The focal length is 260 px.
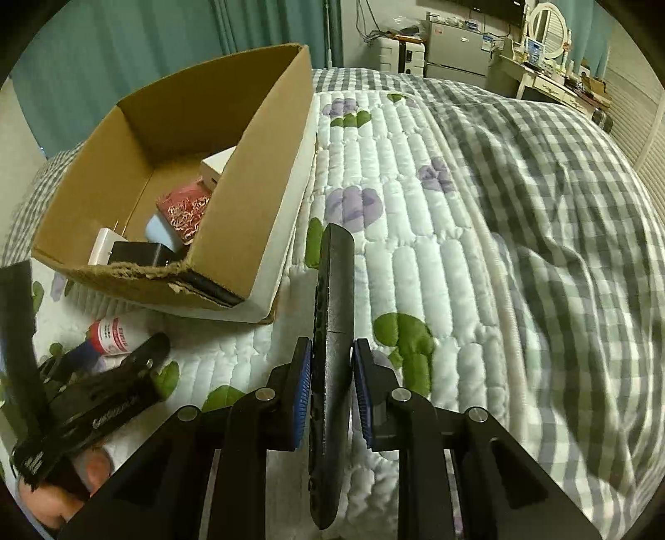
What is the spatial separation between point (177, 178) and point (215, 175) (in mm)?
101

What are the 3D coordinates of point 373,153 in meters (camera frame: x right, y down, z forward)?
(0.037, -0.111, 0.205)

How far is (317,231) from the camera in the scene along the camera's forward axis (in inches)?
7.25

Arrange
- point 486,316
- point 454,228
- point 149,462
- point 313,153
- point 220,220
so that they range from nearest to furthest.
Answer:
point 149,462 → point 220,220 → point 486,316 → point 454,228 → point 313,153

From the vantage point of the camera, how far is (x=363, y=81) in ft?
0.946

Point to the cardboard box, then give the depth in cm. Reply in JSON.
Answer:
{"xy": [232, 232], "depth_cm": 10.0}

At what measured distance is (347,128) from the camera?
231mm

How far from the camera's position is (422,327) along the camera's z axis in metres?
0.128

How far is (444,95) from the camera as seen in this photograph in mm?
245

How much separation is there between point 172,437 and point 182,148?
301 mm

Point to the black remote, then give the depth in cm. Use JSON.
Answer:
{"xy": [332, 332], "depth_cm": 11.3}

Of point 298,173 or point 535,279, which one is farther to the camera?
point 298,173

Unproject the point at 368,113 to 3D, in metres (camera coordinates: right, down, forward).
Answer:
(0.040, -0.182, 0.237)

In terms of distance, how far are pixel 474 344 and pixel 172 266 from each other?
134 millimetres

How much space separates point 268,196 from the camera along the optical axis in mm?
127

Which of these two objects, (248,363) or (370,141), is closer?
(248,363)

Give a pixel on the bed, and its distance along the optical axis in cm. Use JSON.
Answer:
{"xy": [437, 257], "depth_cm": 14.2}

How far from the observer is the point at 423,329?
127mm

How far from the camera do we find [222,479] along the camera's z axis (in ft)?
0.133

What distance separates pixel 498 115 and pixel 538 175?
0.086 metres
